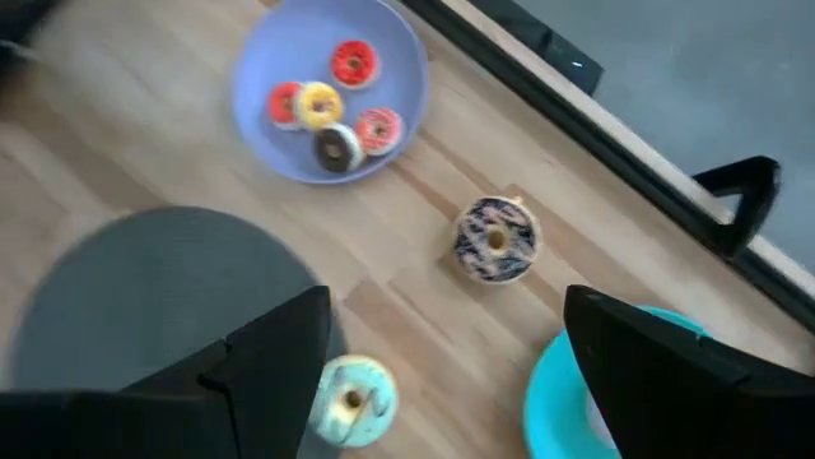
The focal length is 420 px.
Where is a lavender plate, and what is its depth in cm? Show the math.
Pixel: (307, 26)
Endpoints: (233, 91), (427, 91)
Size in the image = 427 - 233 = 194 px
True size ≈ 19.5 cm
Depth = focal length * true size / size in the image = 420 * 19.5 / 194 = 42.2 cm
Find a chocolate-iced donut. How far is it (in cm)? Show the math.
Pixel: (338, 148)
Endpoints: (328, 125), (347, 171)
Size in the image = sqrt((347 - 328)^2 + (171 - 125)^2) = 50 px
True size ≈ 4.6 cm
Depth = focal length * true size / size in the image = 420 * 4.6 / 50 = 38.6 cm
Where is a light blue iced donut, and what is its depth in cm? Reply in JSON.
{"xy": [358, 397], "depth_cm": 38.6}
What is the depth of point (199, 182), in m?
0.437
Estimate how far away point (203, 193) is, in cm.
43.6
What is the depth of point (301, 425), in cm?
8.7
